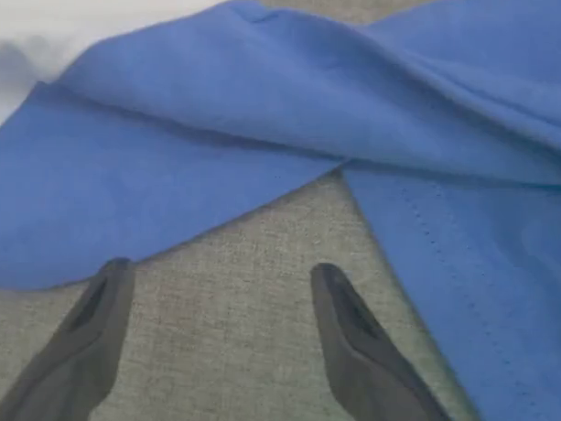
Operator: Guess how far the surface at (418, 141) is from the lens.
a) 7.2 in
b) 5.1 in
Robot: b) 5.1 in
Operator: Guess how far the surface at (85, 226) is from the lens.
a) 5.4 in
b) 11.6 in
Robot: a) 5.4 in
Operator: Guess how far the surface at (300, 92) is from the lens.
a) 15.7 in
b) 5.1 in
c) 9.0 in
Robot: b) 5.1 in
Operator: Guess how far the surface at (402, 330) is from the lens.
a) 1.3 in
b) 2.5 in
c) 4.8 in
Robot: c) 4.8 in
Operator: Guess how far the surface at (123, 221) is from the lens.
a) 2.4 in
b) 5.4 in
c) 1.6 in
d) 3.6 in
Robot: b) 5.4 in
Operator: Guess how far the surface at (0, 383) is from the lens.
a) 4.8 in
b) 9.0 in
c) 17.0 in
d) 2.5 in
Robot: a) 4.8 in
